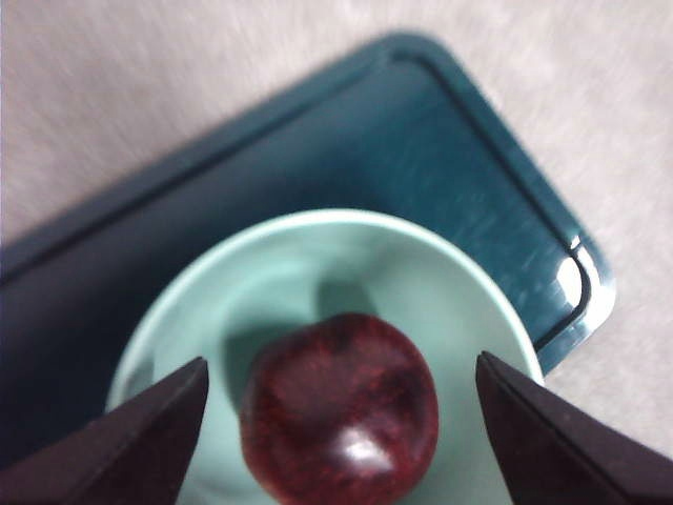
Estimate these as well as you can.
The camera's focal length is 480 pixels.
Measured perpendicular to the gripper's pointing axis, is the bowl near <292, 270> more than 0.05 metres away?
[A] No [B] Yes
[A]
Could you work out how the apple near <340, 418> must move to reach the bowl near <292, 270>, in terms of the camera's left/right, up/down and forward/back?
[A] 0.019 metres to the left; 0.038 metres up; 0.057 metres forward [B] 0.019 metres to the left; 0.038 metres down; 0.057 metres forward
[A]
